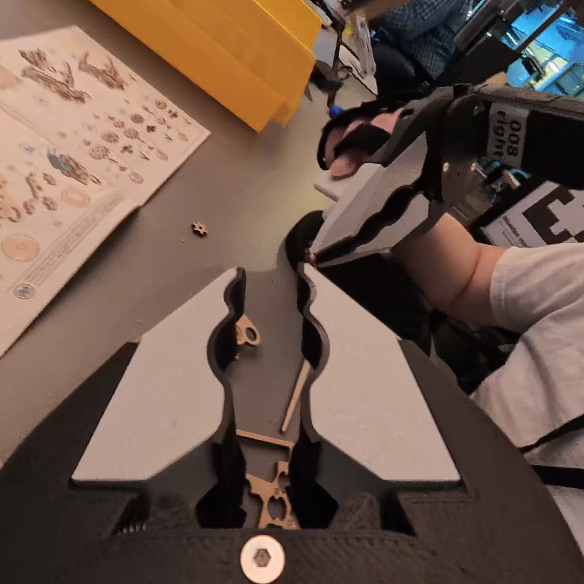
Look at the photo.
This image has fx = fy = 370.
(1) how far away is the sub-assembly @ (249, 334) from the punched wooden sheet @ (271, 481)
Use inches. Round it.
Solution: I get 4 inches.
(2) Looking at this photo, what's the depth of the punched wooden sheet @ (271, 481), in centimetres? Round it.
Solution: Its depth is about 20 centimetres.
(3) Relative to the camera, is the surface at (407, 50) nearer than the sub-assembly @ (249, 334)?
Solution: no
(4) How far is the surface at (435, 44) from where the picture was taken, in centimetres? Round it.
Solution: Close to 180 centimetres.
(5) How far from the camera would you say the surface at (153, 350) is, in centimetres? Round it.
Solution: The surface at (153, 350) sits about 9 centimetres away.
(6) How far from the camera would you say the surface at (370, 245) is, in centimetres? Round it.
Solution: Close to 24 centimetres.
